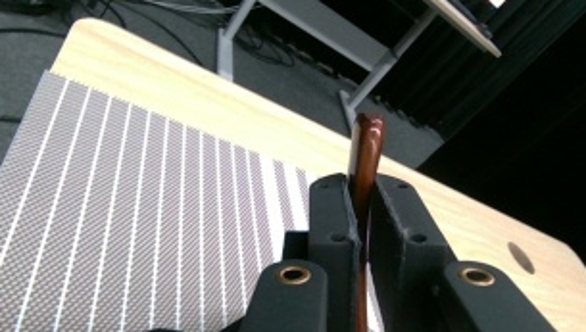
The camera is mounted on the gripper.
In camera coordinates, the spot at 27,183 has a depth of 21.1 centimeters.
The real-world distance between the spot at 579,309 and the spot at 398,279 is approximately 59.9 centimeters.
The distance from the camera to the spot at 181,119 is 31.3 centimeters.
The spot at 398,279 has a depth from the camera of 7.6 centimeters.
Along the viewing axis, the spot at 544,12 lies beyond the spot at 579,309 by 169.3 centimeters.
The depth of the spot at 264,256 is 26.8 centimeters.
From the viewpoint of this photo, the spot at 83,25 is 32.3 centimeters away.
